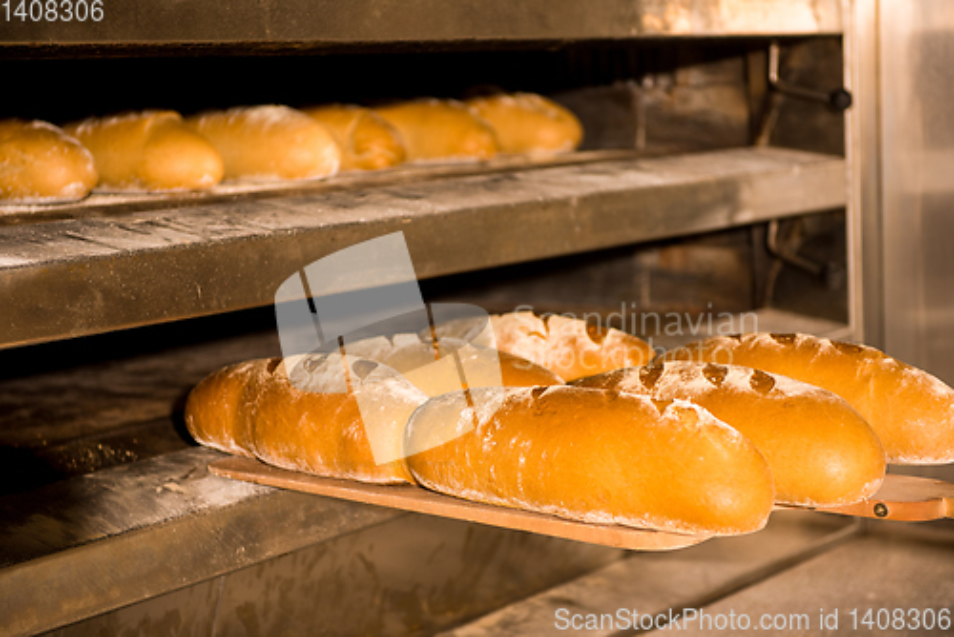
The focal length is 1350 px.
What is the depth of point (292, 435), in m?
1.17
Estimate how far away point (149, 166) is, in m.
1.36
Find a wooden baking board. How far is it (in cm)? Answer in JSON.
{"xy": [453, 508], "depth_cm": 106.8}
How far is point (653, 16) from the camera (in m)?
1.46
